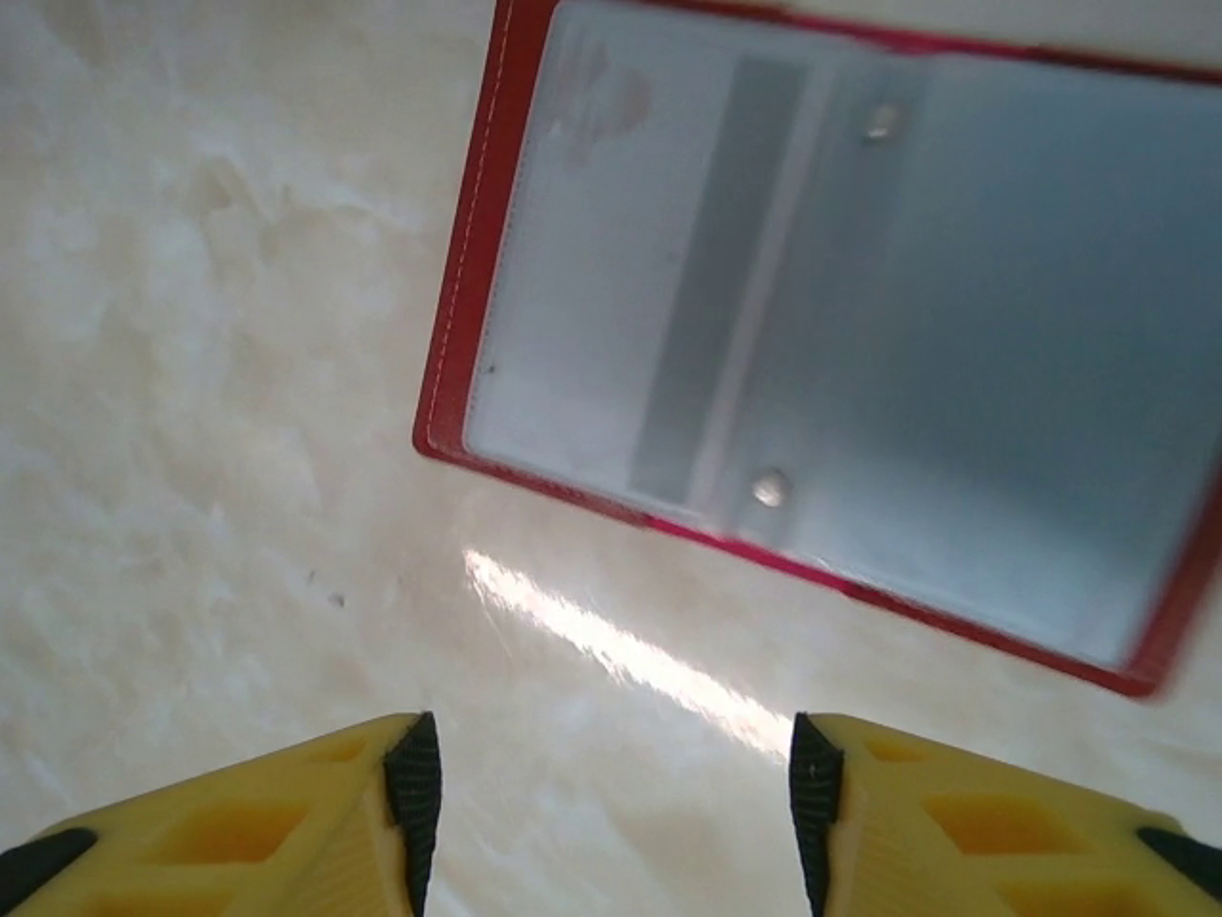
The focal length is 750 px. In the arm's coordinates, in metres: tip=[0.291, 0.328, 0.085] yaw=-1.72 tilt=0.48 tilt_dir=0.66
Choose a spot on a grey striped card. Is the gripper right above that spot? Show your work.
Grey striped card: at (573, 325)
Going straight down, the gripper lands at: (735, 588)
Gap right in the image ≈ -0.033 m
Gap up in the image ≈ 0.056 m
Image right, in the arm's axes = (cos(yaw), sin(yaw)) = (cos(-1.72), sin(-1.72)) = (-0.149, -0.989)
Image up, in the arm's axes = (-sin(yaw), cos(yaw)) = (0.989, -0.149)
Move = gap right · image right + gap up · image up = -0.033 · (-0.149, -0.989) + 0.056 · (0.989, -0.149) = (0.060, 0.024) m
New position = tip + move = (0.291, 0.328) + (0.060, 0.024) = (0.351, 0.352) m
Distance to move = √(0.060² + 0.024²) = 0.065 m
Lined up (within 0.02 m)? 0.065 ≥ 0.02, so no
